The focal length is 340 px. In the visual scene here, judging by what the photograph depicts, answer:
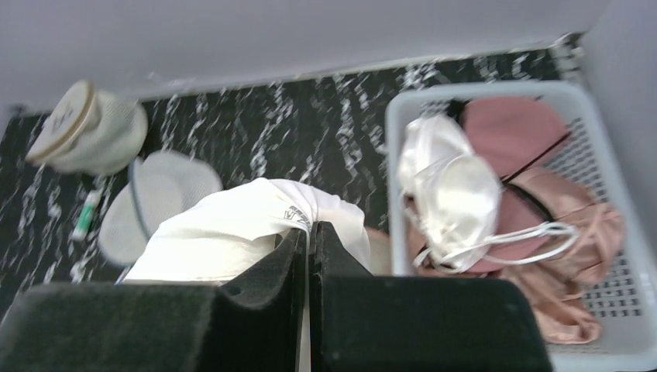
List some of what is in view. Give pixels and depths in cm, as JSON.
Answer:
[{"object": "white basket", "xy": [395, 155], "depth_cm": 43.7}]

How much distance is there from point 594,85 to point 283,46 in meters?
0.550

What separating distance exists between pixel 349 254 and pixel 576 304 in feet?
1.420

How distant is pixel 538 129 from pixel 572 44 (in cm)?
28.2

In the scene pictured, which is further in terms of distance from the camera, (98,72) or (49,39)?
(98,72)

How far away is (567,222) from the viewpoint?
0.380 metres

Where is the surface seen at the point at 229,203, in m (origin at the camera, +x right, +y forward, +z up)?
(-0.047, 0.159, -0.007)

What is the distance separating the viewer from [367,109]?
0.601 m

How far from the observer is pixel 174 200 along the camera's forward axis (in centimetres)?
51.9

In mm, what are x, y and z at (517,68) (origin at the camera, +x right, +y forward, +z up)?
(334, 592, 215)

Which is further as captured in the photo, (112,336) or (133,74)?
(133,74)

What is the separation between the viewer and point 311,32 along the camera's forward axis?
59.0cm

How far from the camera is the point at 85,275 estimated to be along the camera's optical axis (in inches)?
21.58

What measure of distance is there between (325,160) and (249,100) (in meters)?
0.206

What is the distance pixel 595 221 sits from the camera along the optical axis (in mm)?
372

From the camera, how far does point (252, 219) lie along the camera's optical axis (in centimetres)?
15.1

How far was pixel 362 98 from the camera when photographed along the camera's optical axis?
2.009 ft

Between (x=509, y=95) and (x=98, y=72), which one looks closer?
(x=509, y=95)
